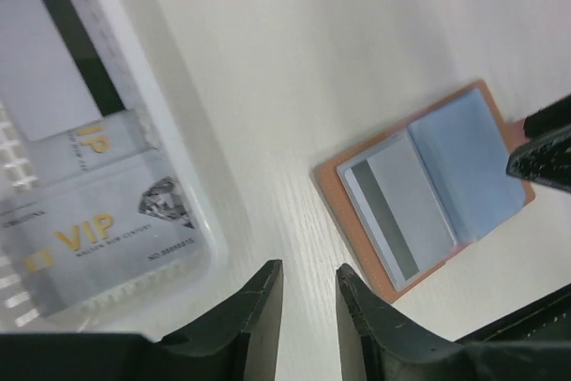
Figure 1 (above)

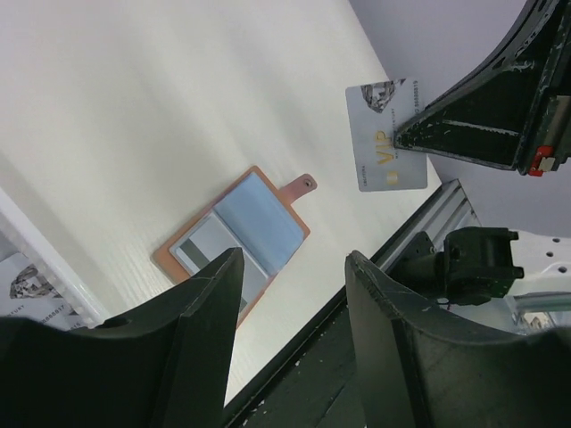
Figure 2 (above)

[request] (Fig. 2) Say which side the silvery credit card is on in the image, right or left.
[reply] right
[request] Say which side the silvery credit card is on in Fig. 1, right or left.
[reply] left
